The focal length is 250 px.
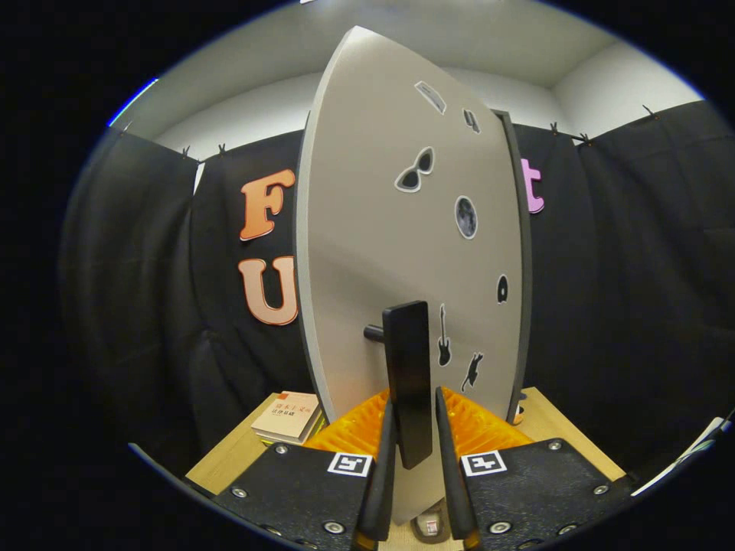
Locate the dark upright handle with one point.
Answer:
[407, 375]

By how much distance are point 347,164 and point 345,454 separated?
0.179 meters

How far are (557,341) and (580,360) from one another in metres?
0.163

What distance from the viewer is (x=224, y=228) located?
0.883 metres

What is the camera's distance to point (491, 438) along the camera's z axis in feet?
0.243

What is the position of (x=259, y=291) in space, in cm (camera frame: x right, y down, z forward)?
(-39.5, 6.3, 84.9)

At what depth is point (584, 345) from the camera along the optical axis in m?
0.666

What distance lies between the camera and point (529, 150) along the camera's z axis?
2.256 feet

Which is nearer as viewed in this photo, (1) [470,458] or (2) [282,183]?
(1) [470,458]

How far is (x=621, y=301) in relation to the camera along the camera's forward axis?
1.784 feet

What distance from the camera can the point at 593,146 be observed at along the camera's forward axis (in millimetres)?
549

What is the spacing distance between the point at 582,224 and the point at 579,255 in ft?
0.462

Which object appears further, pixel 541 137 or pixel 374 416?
pixel 541 137

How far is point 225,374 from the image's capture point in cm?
88.4

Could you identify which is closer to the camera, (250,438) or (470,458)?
(470,458)

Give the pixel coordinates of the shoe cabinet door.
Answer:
(379, 252)

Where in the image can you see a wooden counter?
[226,458]

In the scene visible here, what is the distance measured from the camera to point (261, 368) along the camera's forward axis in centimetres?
86.4

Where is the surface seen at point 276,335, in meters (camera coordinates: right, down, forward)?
(-0.334, 0.239, 0.841)

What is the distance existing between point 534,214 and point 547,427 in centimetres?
80.3
